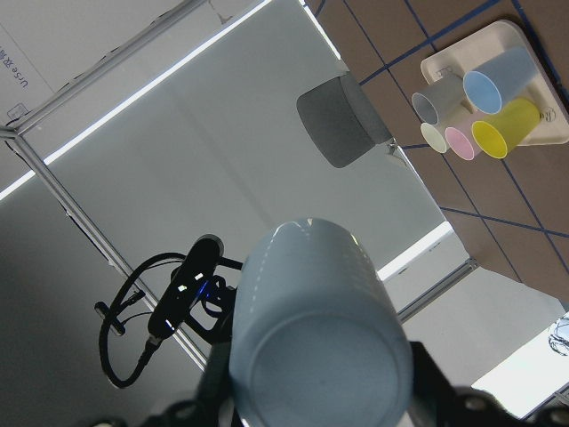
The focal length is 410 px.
Give the depth of the spot at (432, 189) relative to the camera. -> 1.29 m
Am I right that the spot at (218, 381) is closer to the camera than the spot at (208, 159), or not? -> yes
Check whether the spot at (175, 183) lies at a greater depth than the spot at (372, 92). -> yes
Determine whether the spot at (202, 85) is positioned at a distance of less than 1.3 m from the camera. -> no
Is the spot at (266, 343) at less than 0.2 m from the camera? -> yes
What's the length of the vector from the spot at (218, 381) to the spot at (208, 159)? -> 2.10 m
